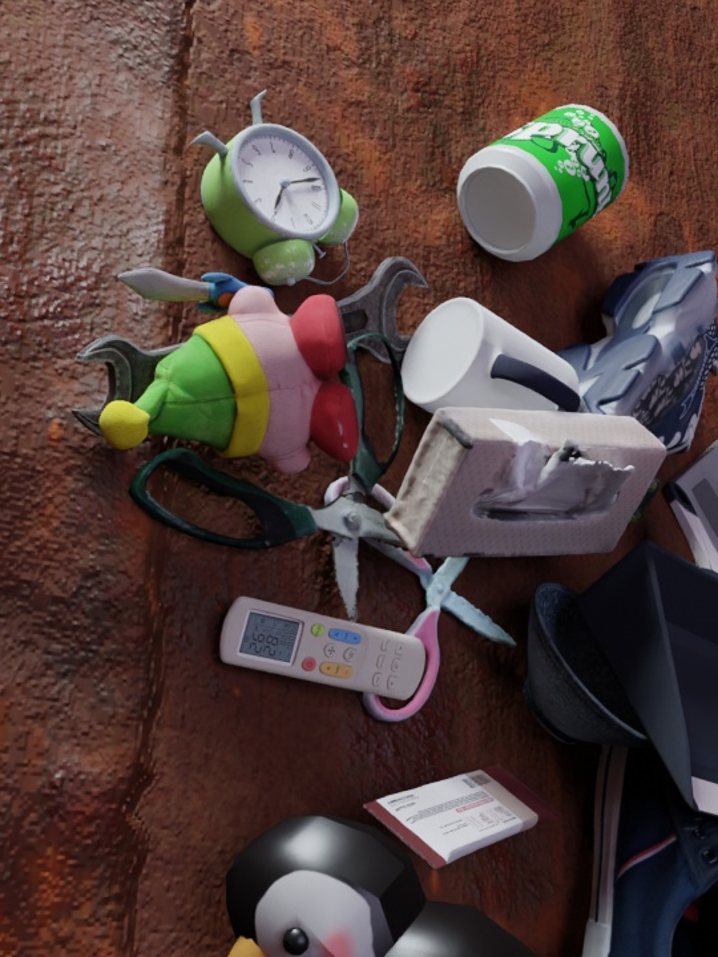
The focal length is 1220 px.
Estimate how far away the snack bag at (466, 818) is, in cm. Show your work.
Edges: (364, 805), (546, 814)
Physical size across the view: about 10.7 cm
Apparent size = sqrt((546 - 364)^2 + (814 - 805)^2) = 182 px
Distance from the camera = focal length * physical size / apparent size = 1220 * 10.7 / 182 = 71.7 cm
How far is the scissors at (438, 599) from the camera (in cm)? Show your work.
Edges: (326, 487), (437, 675)
Physical size across the view: about 14.0 cm
Apparent size = sqrt((437 - 326)^2 + (675 - 487)^2) = 218 px
Distance from the camera = focal length * physical size / apparent size = 1220 * 14.0 / 218 = 78.3 cm
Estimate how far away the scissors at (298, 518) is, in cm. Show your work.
Edges: (159, 453), (425, 584)
Physical size across the view: about 18.2 cm
Apparent size = sqrt((425 - 159)^2 + (584 - 453)^2) = 297 px
Distance from the camera = focal length * physical size / apparent size = 1220 * 18.2 / 297 = 74.8 cm
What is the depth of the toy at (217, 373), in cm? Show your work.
Edges: (99, 412), (357, 412)
Physical size across the view: about 14.2 cm
Apparent size = 357 - 99 = 258 px
Distance from the camera = focal length * physical size / apparent size = 1220 * 14.2 / 258 = 67.1 cm
